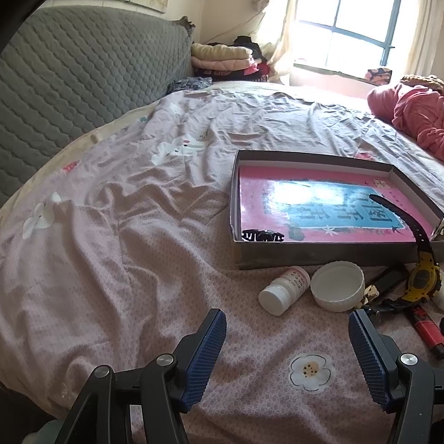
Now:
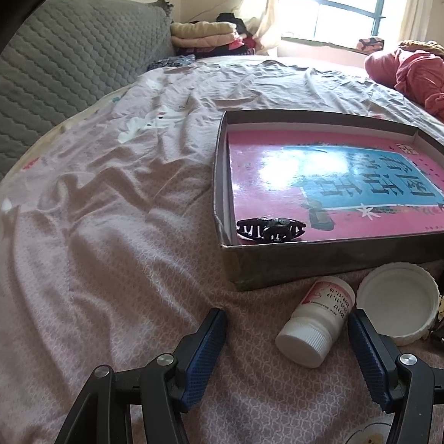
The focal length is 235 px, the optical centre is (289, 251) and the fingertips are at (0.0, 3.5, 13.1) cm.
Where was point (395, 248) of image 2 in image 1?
[342, 254]
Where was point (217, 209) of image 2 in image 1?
[232, 221]
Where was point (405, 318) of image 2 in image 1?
[339, 293]
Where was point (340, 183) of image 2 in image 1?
[315, 210]
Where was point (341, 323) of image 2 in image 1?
[298, 292]
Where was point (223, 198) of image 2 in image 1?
[235, 215]
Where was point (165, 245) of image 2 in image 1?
[195, 241]
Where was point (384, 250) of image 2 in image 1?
[334, 254]
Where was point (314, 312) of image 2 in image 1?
[283, 283]
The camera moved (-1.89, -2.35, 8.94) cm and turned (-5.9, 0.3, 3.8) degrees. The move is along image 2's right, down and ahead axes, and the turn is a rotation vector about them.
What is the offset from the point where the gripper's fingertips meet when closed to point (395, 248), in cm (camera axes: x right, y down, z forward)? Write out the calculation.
In image 1: (342, 254)
Lens distortion: too large to triangulate
Estimated depth ≈ 13.0 cm
Right of the camera ≈ 6.3 cm
Down from the camera ≈ -0.2 cm
From the fingertips = (right, down, depth) - fingertips = (6.3, -0.2, 13.0) - (0.0, 3.5, 13.1) = (6.3, -3.7, -0.1) cm
Would the fingertips close on that exact spot? no
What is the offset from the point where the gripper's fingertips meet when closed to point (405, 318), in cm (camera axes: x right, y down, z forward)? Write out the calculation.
In image 1: (339, 293)
Lens distortion: too large to triangulate
Estimated depth ≈ 11.3 cm
Right of the camera ≈ 6.3 cm
Down from the camera ≈ 3.7 cm
From the fingertips = (right, down, depth) - fingertips = (6.3, 3.7, 11.3) - (0.0, 3.5, 13.1) = (6.3, 0.2, -1.8) cm
Would the fingertips close on that exact spot? no
